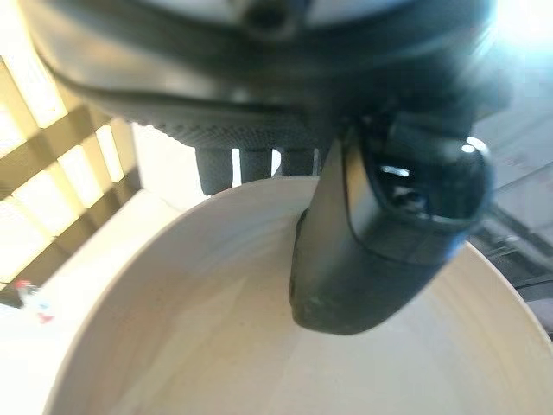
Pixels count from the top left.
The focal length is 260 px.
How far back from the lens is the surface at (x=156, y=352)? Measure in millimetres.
92 mm
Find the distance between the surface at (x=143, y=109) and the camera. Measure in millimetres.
59 mm
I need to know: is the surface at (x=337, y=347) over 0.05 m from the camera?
yes
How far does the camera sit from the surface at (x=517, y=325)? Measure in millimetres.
120 mm
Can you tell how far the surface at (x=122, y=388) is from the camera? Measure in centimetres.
8.2 cm
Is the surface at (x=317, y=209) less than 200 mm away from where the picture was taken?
yes
